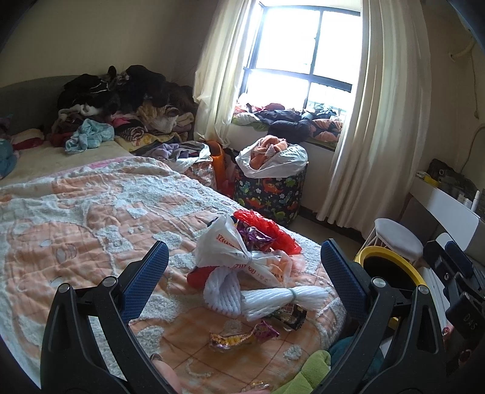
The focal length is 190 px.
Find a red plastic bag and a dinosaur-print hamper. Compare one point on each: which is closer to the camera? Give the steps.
Red plastic bag: pixel (283, 242), depth ≈ 33.7 cm
Dinosaur-print hamper: pixel (275, 197), depth ≈ 123.5 cm
Compare the depths: 33.7 < 123.5
Answer: red plastic bag
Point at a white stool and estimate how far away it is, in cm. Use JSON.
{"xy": [388, 233], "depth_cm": 69.2}
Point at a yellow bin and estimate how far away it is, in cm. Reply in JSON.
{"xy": [381, 262], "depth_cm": 38.2}
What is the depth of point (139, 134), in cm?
137.3
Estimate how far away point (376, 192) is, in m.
1.140
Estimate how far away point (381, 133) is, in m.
1.010
